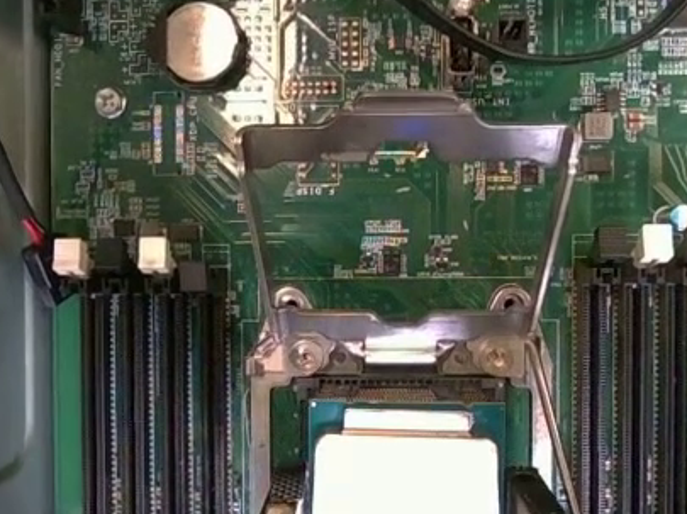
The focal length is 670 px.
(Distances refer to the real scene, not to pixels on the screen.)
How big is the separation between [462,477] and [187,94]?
0.12 m

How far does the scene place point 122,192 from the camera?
0.571 ft

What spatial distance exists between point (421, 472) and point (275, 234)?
0.07 metres

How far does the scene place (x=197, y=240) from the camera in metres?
0.17

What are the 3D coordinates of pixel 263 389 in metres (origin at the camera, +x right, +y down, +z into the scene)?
(-0.020, 0.033, 0.167)

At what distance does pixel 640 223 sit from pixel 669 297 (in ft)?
0.07

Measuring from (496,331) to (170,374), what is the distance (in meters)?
0.08

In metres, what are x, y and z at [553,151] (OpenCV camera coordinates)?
(0.037, -0.019, 0.119)

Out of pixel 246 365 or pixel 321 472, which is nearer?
pixel 321 472

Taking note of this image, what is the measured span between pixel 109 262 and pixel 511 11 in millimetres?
116

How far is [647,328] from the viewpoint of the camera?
16.1 cm

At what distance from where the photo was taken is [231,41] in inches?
6.62

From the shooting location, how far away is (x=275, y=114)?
0.564 feet

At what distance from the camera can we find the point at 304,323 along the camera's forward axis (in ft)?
0.52

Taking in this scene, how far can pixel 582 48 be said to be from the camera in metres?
0.17

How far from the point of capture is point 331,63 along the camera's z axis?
0.17 metres

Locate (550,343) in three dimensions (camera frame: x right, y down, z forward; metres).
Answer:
(0.052, 0.022, 0.166)

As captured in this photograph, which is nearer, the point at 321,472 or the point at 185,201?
the point at 321,472

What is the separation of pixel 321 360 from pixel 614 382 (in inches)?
2.85

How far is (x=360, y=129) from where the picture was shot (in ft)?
0.38

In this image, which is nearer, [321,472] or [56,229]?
[321,472]
